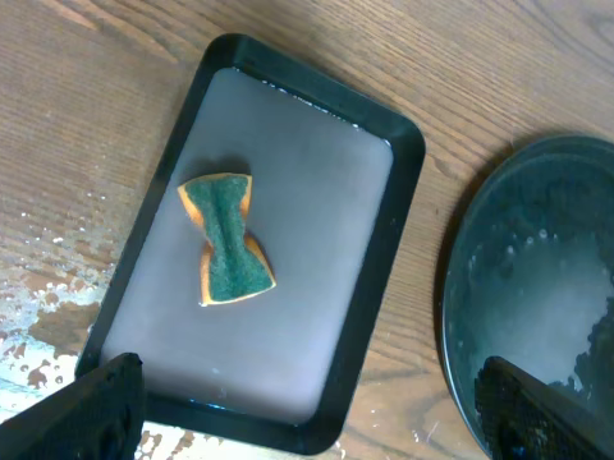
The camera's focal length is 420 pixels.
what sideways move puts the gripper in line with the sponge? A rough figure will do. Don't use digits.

Six centimetres to the left.

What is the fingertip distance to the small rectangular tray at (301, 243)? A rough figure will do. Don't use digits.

Twenty-five centimetres.

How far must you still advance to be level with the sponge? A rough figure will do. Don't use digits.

Nineteen centimetres.

